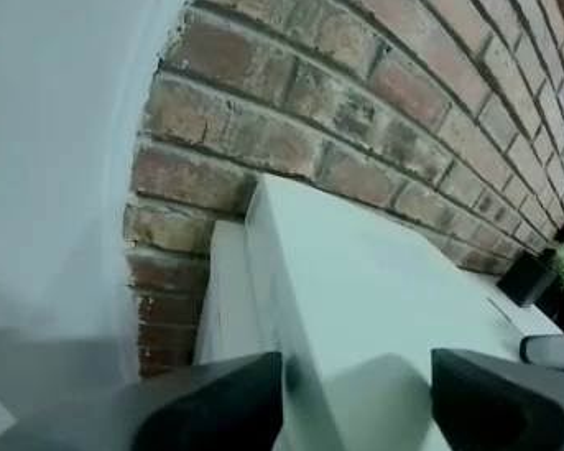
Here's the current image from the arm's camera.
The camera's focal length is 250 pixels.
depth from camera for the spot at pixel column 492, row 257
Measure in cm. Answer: The depth of the spot at pixel column 492, row 257 is 45 centimetres.
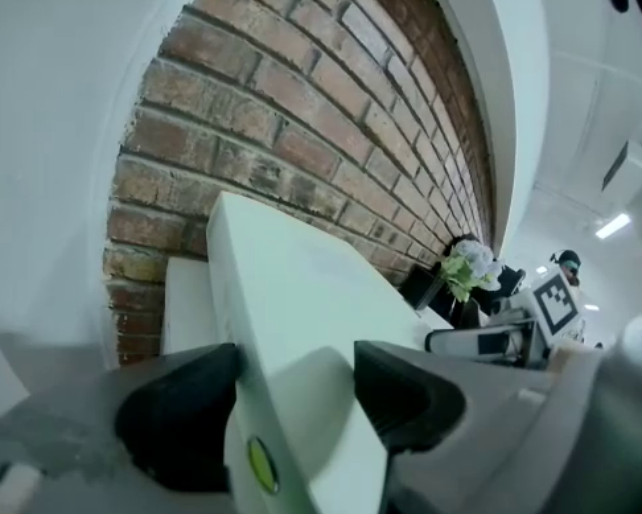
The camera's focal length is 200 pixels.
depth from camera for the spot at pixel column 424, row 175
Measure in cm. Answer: The depth of the spot at pixel column 424, row 175 is 48 centimetres.
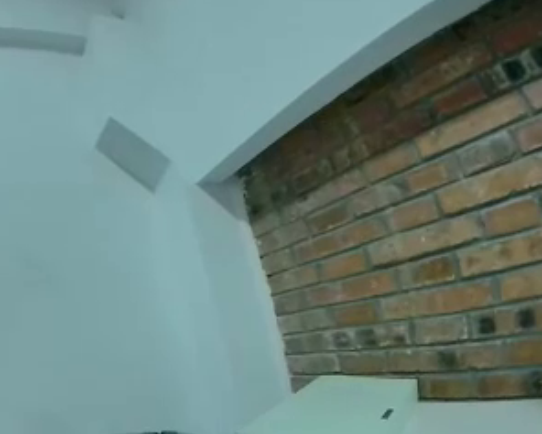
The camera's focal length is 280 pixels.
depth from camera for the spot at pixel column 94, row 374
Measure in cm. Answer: The depth of the spot at pixel column 94, row 374 is 47 centimetres.
